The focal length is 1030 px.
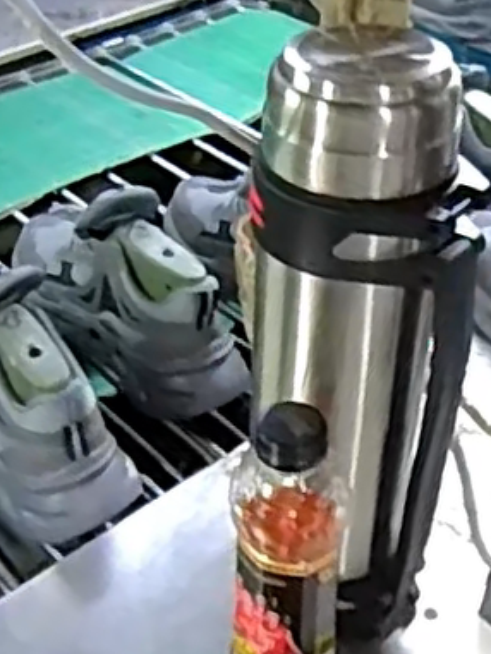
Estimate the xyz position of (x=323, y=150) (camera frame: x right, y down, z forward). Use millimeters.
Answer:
(41, -94, 543)

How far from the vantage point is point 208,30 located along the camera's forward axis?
1622 millimetres

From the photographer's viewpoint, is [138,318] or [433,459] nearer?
[433,459]

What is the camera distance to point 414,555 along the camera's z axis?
682 millimetres

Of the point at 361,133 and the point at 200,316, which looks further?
the point at 200,316

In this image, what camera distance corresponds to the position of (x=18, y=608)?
2.395 ft

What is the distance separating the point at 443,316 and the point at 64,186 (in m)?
0.728

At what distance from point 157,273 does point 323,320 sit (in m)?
0.310

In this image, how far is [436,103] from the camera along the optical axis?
1.723ft

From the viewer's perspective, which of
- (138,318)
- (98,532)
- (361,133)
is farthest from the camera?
(138,318)

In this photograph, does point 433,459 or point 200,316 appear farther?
point 200,316

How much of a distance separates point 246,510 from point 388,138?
0.223 m

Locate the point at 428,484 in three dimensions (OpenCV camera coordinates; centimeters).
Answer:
(11.0, 9.5, 64.4)

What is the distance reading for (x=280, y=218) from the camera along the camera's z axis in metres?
0.559

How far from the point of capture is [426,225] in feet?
1.753

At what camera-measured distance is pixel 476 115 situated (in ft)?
3.601

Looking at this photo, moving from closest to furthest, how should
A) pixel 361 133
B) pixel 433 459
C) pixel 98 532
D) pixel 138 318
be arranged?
pixel 361 133, pixel 433 459, pixel 98 532, pixel 138 318

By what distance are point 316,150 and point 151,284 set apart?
36.4 cm

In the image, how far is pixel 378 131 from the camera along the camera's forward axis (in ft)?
1.748

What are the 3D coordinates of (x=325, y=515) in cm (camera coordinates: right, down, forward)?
(4.4, 10.4, 59.0)

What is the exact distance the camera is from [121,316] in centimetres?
91.2

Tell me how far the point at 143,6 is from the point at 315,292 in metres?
1.147

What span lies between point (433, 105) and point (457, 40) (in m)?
1.028
